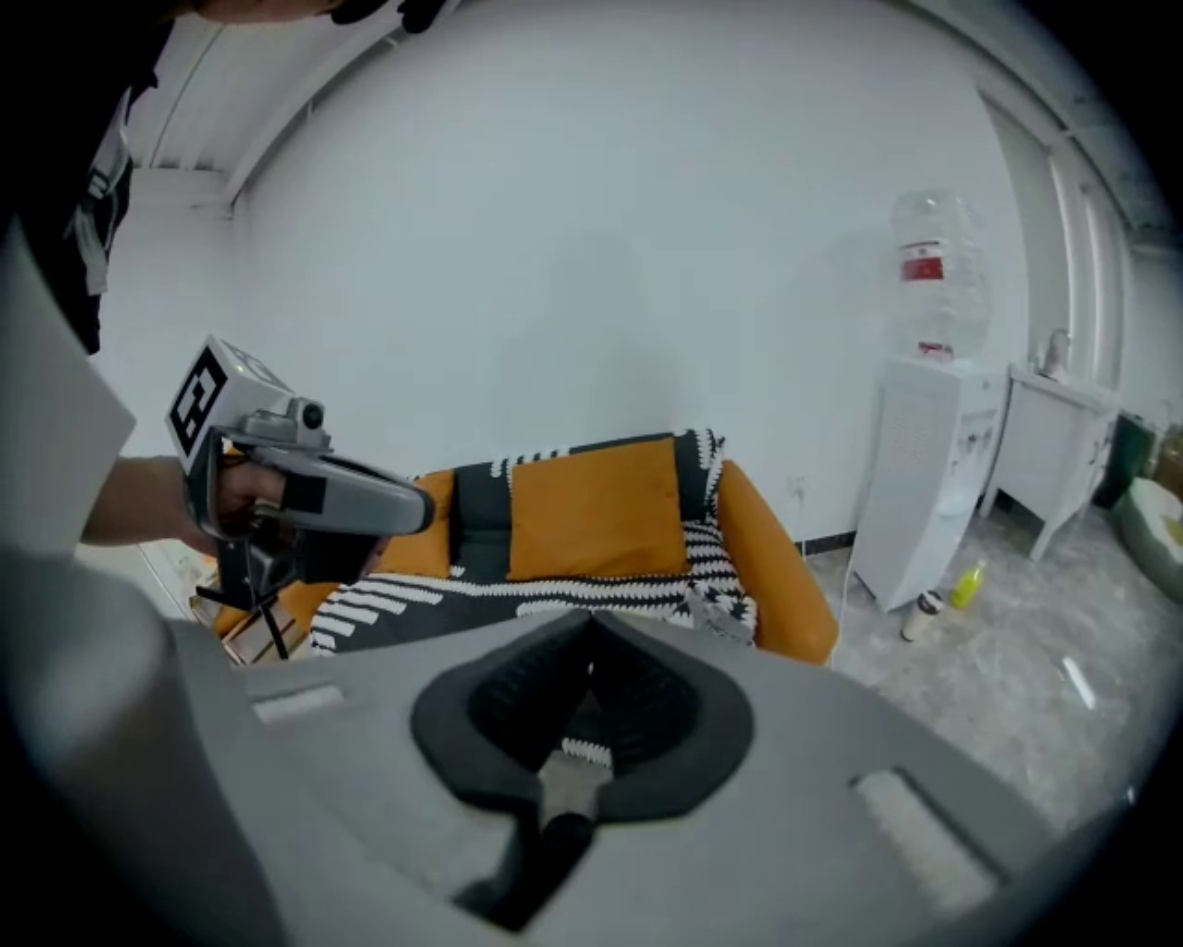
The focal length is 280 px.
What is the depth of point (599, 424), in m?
0.912
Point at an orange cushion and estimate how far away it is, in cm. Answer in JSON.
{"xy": [597, 511], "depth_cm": 75.6}
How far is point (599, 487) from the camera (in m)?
0.779
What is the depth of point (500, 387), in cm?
90.5
